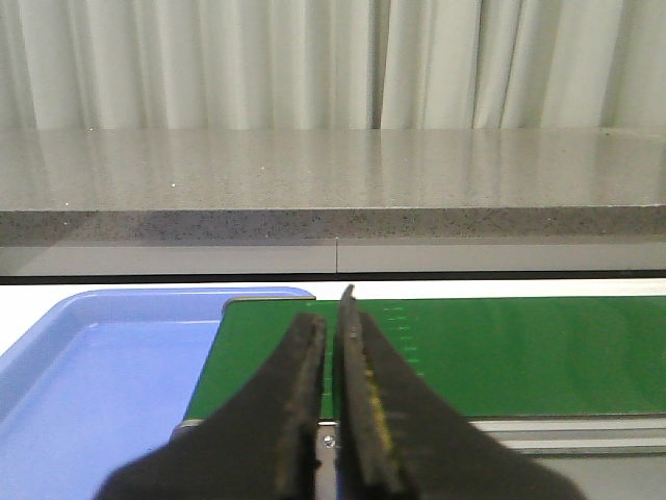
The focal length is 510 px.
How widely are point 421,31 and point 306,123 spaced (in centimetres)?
29.7

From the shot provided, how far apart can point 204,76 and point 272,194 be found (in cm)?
51.9

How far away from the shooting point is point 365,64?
1048mm

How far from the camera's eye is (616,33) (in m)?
1.062

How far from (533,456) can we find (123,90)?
1.034 meters

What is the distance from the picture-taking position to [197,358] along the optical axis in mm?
470

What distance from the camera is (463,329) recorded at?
0.390 meters

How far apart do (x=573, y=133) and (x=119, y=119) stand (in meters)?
0.964

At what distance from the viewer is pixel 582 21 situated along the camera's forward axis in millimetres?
1043

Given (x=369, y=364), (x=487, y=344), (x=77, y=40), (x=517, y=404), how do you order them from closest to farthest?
1. (x=369, y=364)
2. (x=517, y=404)
3. (x=487, y=344)
4. (x=77, y=40)

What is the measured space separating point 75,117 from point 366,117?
61.9 cm

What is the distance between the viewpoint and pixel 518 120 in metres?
1.117

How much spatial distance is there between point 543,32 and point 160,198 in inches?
33.25

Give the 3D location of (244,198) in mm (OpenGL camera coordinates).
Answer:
(-113, 36, -641)

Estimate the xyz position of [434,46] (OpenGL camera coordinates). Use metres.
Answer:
(0.203, 0.365, -1.037)

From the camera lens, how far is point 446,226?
60.4 centimetres

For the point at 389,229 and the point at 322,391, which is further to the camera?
the point at 389,229

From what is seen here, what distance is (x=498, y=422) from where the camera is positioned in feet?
0.974

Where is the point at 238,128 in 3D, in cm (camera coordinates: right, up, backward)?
(-20.4, 21.1, -109.8)

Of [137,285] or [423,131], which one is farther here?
[423,131]

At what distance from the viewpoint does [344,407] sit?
8.8 centimetres

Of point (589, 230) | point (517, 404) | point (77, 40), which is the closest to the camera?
point (517, 404)

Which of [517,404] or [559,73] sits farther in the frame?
[559,73]
